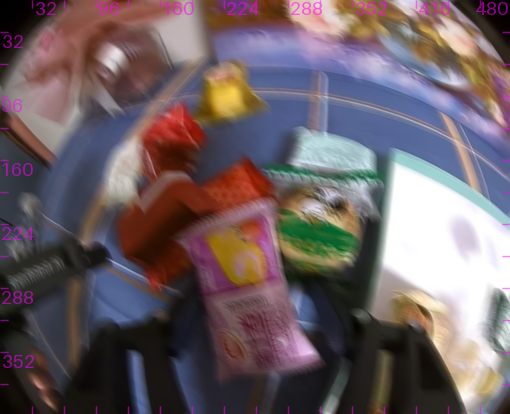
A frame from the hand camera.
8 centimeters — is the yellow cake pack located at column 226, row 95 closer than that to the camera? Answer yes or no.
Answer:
No.
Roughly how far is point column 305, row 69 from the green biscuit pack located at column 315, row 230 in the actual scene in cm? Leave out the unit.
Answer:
25.0
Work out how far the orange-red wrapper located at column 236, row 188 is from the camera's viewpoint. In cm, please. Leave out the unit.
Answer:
14.3
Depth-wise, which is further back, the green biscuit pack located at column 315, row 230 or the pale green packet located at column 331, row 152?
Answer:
pale green packet
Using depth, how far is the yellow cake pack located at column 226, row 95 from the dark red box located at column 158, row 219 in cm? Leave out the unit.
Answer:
12.9
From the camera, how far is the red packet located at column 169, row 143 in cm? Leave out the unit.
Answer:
12.9
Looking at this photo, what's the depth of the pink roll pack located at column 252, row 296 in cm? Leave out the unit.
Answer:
8.9
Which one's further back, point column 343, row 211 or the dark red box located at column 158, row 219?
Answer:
dark red box located at column 158, row 219
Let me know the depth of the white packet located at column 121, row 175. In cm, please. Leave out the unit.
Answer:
16.3
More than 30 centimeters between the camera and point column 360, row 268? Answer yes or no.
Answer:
No.
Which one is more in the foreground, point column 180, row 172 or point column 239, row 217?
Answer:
point column 239, row 217
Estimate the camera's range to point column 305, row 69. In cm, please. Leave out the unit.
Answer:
20.5
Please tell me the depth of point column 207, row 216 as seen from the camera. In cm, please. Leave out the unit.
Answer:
12.9
